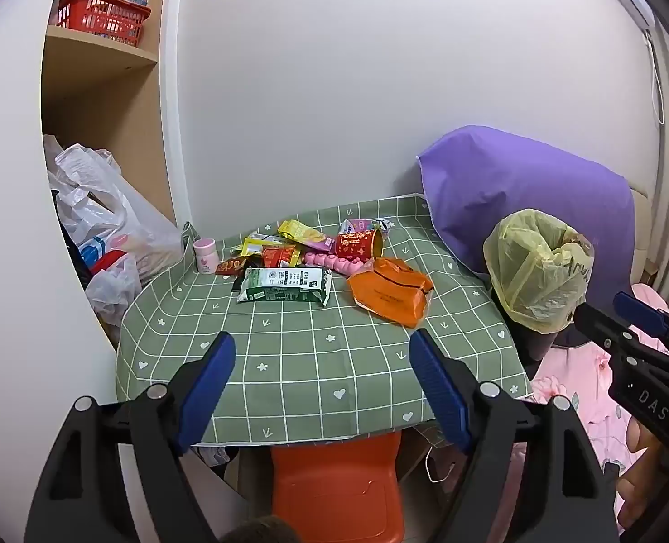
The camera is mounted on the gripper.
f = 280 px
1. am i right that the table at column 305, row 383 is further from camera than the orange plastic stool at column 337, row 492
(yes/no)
No
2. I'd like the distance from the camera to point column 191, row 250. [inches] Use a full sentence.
In camera coordinates, point column 191, row 250 has a depth of 20.4 inches.
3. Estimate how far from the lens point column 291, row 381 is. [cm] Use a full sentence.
The camera sees point column 291, row 381 at a depth of 33.6 centimetres.
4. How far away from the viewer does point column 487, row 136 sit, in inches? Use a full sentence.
The camera sees point column 487, row 136 at a depth of 21.5 inches.
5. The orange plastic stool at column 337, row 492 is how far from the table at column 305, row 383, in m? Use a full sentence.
The estimated distance from the orange plastic stool at column 337, row 492 to the table at column 305, row 383 is 0.511 metres.
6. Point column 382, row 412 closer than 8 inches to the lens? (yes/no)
No
